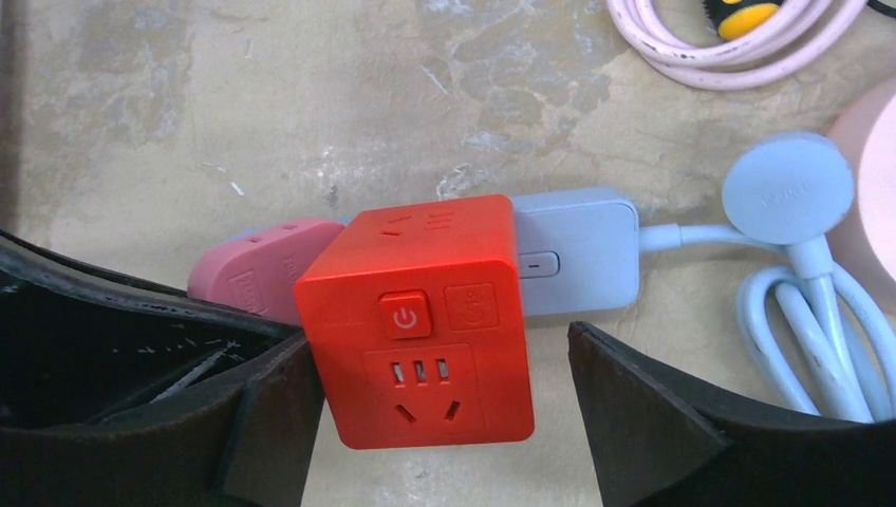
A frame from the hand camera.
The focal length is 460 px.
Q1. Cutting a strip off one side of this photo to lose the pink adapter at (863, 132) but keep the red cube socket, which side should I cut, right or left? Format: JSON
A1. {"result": "right"}

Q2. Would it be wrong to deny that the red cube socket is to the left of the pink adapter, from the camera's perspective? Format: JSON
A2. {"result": "yes"}

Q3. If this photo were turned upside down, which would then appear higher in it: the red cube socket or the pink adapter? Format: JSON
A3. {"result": "the red cube socket"}

